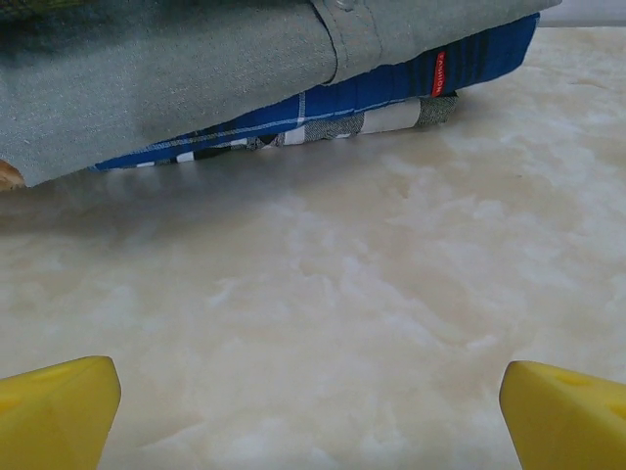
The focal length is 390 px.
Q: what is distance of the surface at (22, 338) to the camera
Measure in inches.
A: 6.6 in.
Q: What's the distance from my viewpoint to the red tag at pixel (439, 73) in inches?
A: 9.0 in.
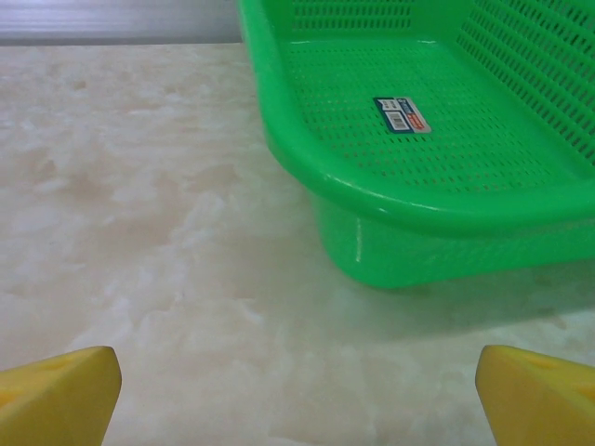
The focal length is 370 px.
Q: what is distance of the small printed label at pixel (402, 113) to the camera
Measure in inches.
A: 11.9 in.
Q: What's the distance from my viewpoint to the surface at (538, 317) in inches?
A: 7.5 in.
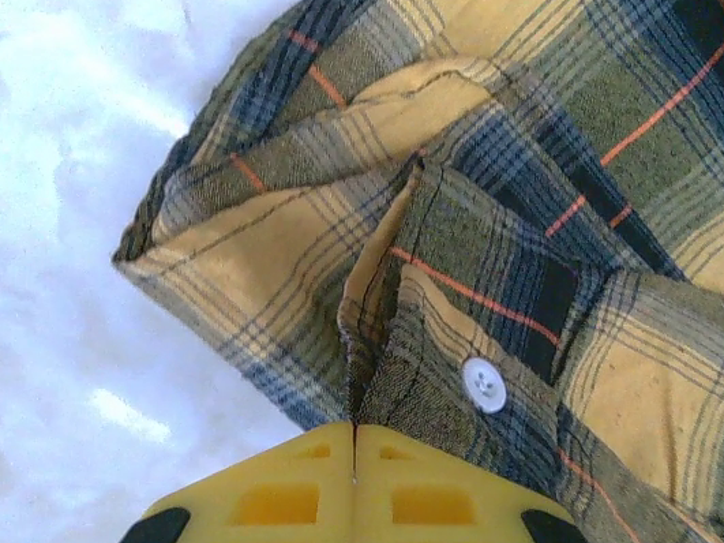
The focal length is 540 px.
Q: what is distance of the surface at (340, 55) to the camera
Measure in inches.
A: 5.6 in.
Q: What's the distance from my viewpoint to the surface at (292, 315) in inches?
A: 5.7 in.
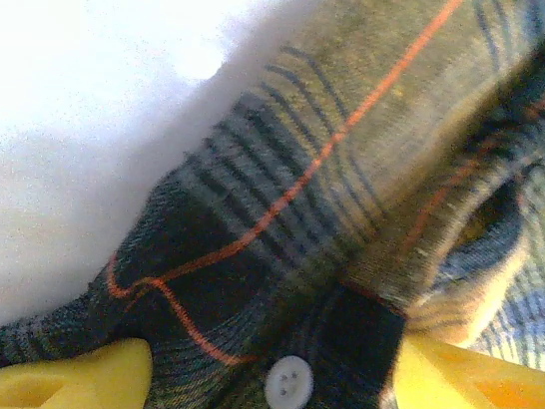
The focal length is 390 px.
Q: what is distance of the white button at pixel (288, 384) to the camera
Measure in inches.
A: 3.3 in.
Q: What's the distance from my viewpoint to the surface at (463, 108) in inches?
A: 3.4 in.
